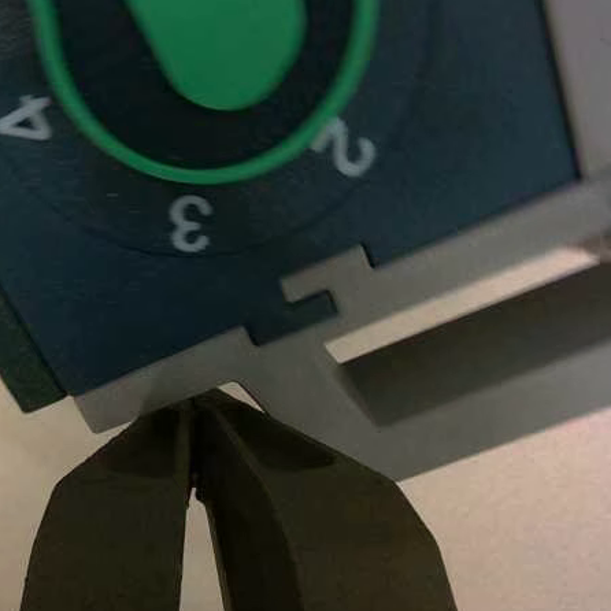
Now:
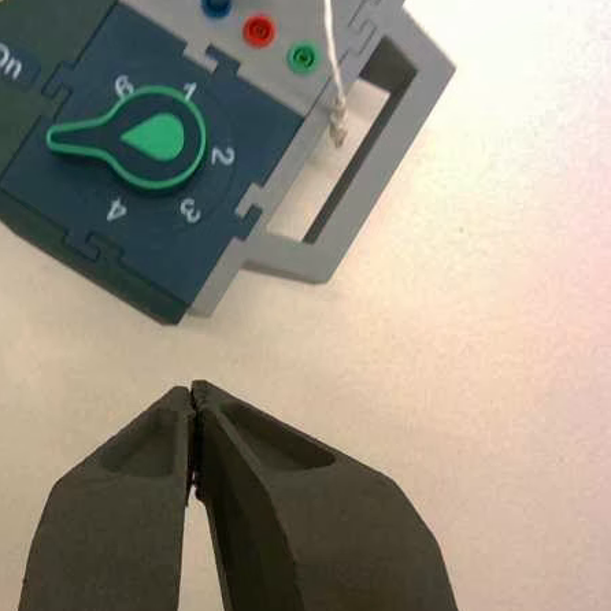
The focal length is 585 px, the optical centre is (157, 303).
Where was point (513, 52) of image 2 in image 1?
out of view
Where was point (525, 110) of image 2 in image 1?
out of view
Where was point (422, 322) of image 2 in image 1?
out of view
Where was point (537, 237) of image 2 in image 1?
out of view
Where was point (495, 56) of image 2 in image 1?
out of view
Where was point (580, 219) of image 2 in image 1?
out of view
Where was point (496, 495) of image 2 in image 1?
out of view
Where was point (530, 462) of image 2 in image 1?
out of view
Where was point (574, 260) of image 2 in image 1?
out of view
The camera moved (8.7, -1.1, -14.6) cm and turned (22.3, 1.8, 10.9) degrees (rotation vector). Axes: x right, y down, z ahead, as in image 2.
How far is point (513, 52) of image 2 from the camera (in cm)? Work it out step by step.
In image 1: out of view, so can't triangulate
Depth: about 33.2 cm
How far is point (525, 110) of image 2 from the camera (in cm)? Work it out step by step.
In image 1: out of view, so can't triangulate
Depth: about 33.3 cm
